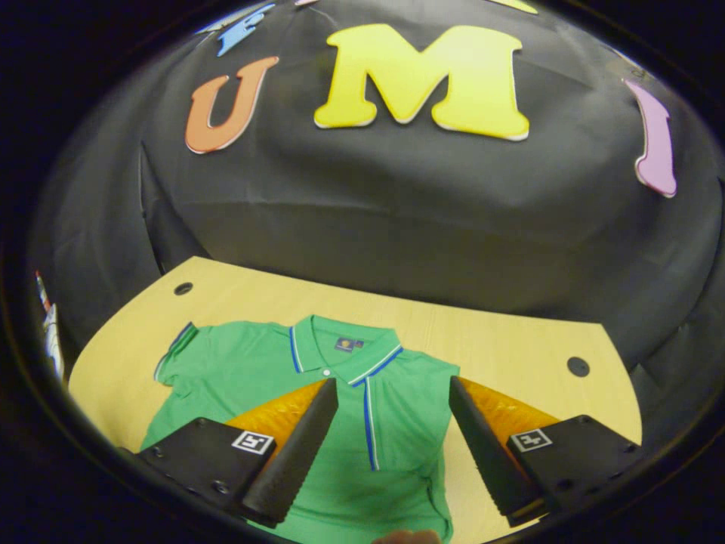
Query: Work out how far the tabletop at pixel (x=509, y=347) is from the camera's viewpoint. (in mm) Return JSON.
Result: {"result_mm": 325}
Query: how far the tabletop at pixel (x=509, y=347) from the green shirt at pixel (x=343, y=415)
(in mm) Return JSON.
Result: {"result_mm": 283}
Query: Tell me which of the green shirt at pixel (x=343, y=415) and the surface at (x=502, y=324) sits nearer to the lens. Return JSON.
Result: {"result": "green shirt at pixel (x=343, y=415)"}
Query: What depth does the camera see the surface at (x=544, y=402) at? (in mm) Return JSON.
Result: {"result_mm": 218}
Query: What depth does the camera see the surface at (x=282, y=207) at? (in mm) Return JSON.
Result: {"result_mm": 443}
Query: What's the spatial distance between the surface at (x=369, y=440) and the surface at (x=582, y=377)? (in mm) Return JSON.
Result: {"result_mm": 354}
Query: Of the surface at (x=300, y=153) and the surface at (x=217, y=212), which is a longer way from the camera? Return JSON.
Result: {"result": "surface at (x=217, y=212)"}
